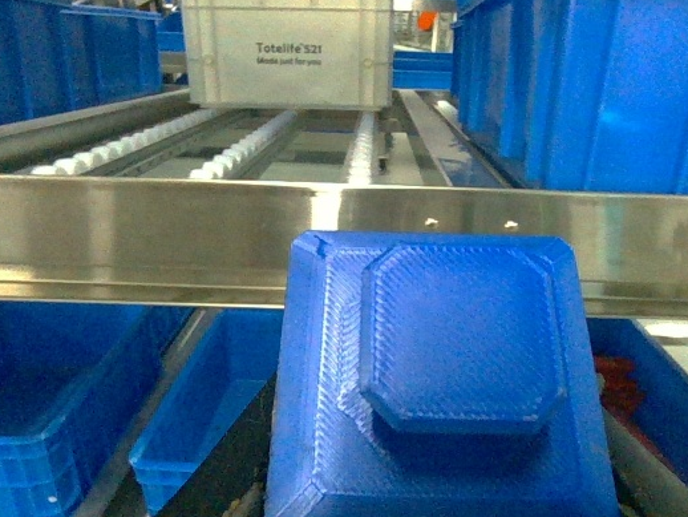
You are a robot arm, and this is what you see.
Does the gap between the lens and pixel <472, 245> exceed 9 cm? Return a boolean.

false

quick q: pixel <205, 507> under 4 cm from the cam? Return a boolean.

false

Of pixel <547, 396> and pixel <343, 89>, which one is farther from the camera? Tell me briefly.

pixel <343, 89>

Would pixel <173, 274> be more than 100 cm from the camera in this shot? Return a boolean.

false

camera to pixel <361, 417> distance pls
Round it. Tell me briefly.

About 6 cm.

Find the depth of pixel <214, 362>. Round it. Tell me briefly.

I'd estimate 96 cm.

